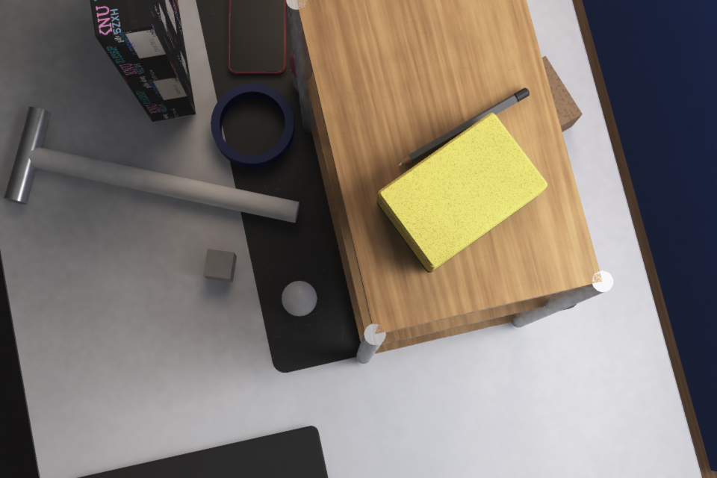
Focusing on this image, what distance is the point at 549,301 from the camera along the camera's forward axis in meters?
0.96

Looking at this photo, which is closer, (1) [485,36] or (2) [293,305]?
(1) [485,36]

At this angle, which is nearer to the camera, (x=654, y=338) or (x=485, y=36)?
(x=485, y=36)

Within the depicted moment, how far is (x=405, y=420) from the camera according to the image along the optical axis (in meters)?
1.15

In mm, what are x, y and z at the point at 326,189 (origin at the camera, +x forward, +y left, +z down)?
(1179, 37, -57)

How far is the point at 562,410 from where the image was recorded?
115.7 centimetres

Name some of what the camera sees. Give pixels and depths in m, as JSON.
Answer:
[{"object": "pencil", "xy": [464, 126], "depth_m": 0.807}]

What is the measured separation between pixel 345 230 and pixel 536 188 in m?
0.26

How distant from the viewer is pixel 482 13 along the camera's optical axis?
2.721ft

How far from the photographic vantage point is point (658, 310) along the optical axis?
5.877 feet

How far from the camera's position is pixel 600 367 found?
116.5 centimetres

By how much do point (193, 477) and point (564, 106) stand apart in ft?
1.93

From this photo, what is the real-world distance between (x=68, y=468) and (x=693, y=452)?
702 millimetres

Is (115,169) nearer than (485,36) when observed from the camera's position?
No

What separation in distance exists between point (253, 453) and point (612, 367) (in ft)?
1.37

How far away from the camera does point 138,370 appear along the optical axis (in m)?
1.16

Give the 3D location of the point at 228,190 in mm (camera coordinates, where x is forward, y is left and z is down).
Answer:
(1166, 149, -56)

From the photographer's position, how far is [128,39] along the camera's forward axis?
37.13 inches
